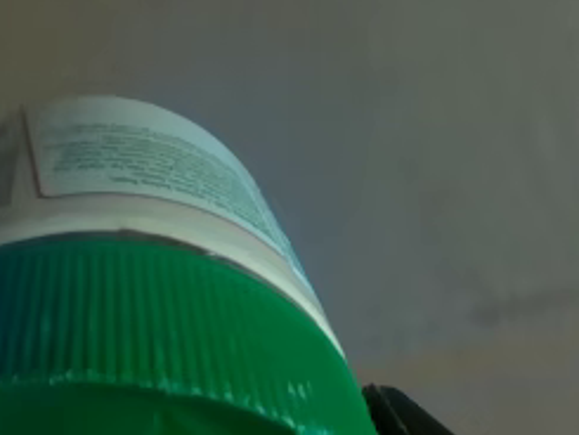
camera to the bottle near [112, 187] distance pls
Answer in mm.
87 mm.

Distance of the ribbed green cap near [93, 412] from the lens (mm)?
61 mm.

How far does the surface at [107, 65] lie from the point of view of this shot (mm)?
212 mm.

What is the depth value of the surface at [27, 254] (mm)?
74 mm.

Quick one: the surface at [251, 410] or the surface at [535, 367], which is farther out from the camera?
The surface at [535, 367].

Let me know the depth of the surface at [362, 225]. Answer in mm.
211 mm.

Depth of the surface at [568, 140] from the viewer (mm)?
204 mm.

